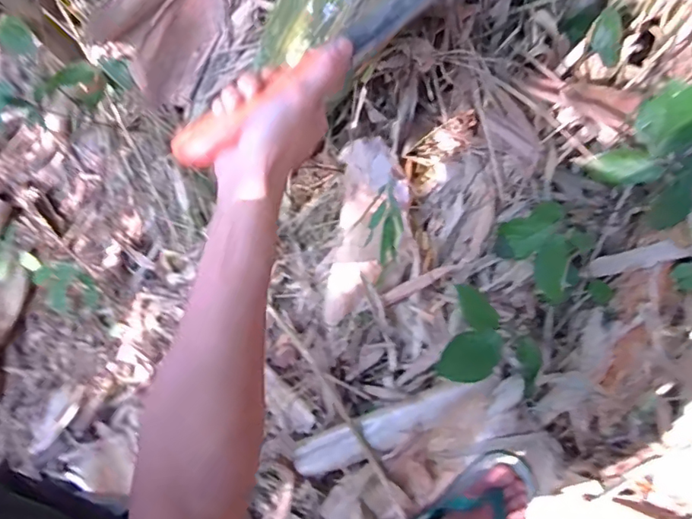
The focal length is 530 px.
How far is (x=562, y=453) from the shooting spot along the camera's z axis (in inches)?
31.70

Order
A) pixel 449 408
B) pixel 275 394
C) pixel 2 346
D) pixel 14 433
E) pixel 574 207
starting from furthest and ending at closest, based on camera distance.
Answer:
pixel 2 346
pixel 14 433
pixel 275 394
pixel 449 408
pixel 574 207

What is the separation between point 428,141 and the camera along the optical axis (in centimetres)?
88.2

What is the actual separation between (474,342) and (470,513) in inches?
12.37

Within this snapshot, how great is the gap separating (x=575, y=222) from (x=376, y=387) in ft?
1.392

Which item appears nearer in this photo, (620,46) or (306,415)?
(620,46)

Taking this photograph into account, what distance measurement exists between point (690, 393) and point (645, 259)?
0.677 ft

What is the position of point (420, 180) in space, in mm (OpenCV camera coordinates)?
(127, -134, 894)

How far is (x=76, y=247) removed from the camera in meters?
1.918

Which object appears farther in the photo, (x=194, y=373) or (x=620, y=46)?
(x=620, y=46)

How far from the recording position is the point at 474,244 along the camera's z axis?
858 mm

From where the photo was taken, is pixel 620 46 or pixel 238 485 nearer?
pixel 238 485

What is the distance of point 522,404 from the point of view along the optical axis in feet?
2.709

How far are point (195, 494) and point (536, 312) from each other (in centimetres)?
62.5

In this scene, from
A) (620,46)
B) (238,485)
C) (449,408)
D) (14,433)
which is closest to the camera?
(238,485)

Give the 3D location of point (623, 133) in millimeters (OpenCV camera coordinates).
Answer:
(343, -156, 652)

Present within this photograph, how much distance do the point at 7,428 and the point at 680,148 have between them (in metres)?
2.130

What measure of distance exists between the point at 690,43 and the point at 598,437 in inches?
22.14

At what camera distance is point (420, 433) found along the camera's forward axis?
88.2 centimetres

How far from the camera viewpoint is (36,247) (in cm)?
211.9

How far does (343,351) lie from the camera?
3.238 ft

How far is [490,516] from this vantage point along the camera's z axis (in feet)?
2.692

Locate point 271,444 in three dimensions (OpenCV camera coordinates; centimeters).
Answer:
(-14.4, 36.1, 103.0)
